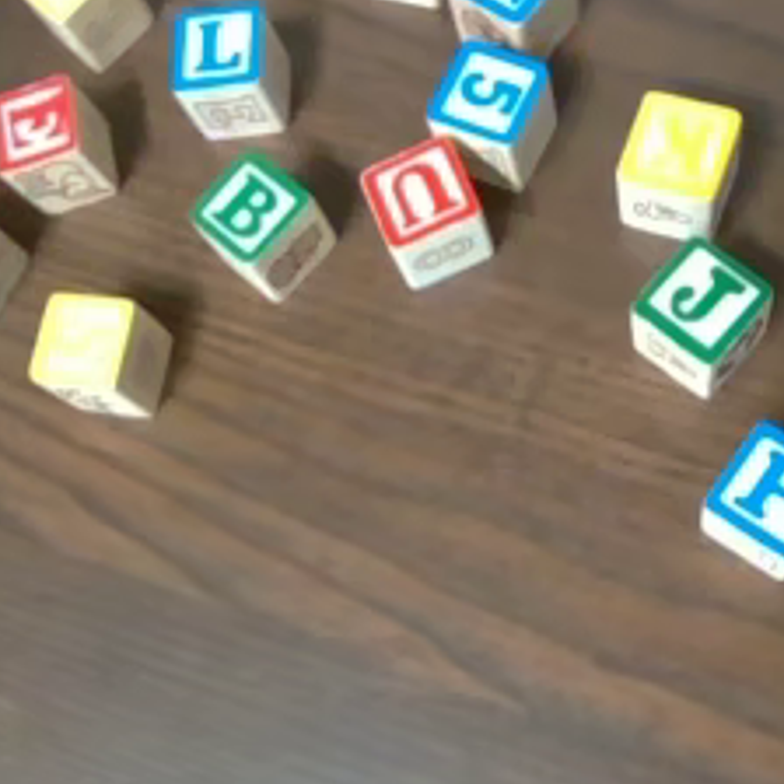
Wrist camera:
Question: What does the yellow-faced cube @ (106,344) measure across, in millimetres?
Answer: 39 millimetres

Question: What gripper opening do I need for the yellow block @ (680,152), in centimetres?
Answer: 3.1 centimetres

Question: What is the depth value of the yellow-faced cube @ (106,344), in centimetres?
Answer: 35.3 centimetres

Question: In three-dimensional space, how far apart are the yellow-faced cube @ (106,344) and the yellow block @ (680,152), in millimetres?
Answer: 184 millimetres

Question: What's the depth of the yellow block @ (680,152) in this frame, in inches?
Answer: 13.1 inches

